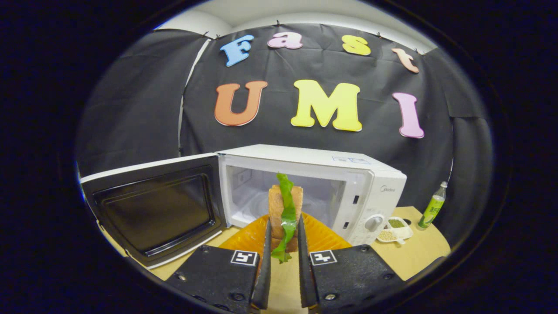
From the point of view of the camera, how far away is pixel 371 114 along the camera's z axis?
56.0 centimetres

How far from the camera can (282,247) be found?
101 millimetres

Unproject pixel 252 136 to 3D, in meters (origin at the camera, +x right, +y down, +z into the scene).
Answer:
(-0.149, -0.139, 0.715)

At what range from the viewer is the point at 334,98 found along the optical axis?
1.989ft

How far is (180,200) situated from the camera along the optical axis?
0.726ft

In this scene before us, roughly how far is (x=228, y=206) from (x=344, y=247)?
13.17 inches

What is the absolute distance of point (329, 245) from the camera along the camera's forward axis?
0.252 ft

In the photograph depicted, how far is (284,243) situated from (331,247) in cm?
4.6

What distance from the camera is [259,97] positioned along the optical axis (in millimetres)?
663

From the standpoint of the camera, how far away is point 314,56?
1.902 feet

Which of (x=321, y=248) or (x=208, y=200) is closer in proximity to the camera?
(x=321, y=248)

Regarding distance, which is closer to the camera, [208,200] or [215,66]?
[208,200]

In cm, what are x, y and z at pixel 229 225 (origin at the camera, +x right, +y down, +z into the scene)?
(-14.8, 21.4, 34.3)

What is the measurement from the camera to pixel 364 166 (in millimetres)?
249

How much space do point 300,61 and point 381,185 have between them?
80.5cm

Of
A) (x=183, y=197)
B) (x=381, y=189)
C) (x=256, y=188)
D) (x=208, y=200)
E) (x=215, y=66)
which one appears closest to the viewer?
(x=381, y=189)

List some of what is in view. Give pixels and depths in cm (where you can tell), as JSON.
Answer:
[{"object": "sandwich", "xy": [285, 208], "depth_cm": 12.6}, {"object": "small white dish", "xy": [394, 229]}, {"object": "green bottle", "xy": [432, 207]}, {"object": "microwave", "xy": [348, 182], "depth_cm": 25.0}, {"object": "pale wooden table", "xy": [418, 257]}]

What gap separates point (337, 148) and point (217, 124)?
631 mm
